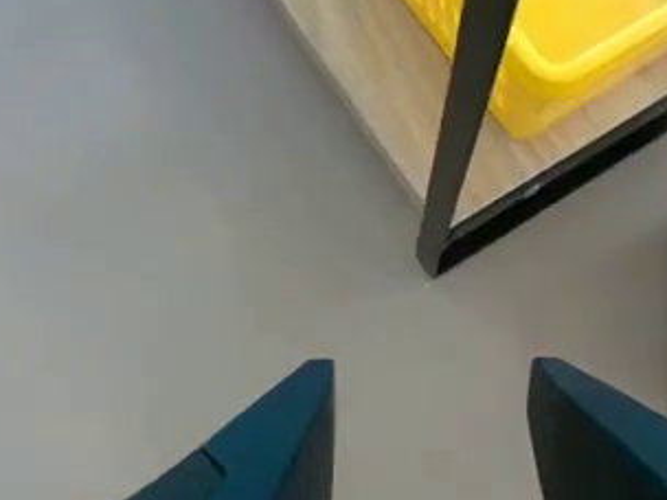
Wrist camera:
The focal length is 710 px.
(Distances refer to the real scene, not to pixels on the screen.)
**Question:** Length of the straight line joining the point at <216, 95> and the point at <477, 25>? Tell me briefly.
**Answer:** Straight line: 0.179 meters.

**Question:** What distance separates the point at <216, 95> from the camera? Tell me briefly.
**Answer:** The depth is 0.285 meters.

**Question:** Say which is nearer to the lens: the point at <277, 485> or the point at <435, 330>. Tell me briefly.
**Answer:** Going with the point at <277, 485>.

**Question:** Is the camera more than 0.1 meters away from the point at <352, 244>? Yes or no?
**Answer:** Yes

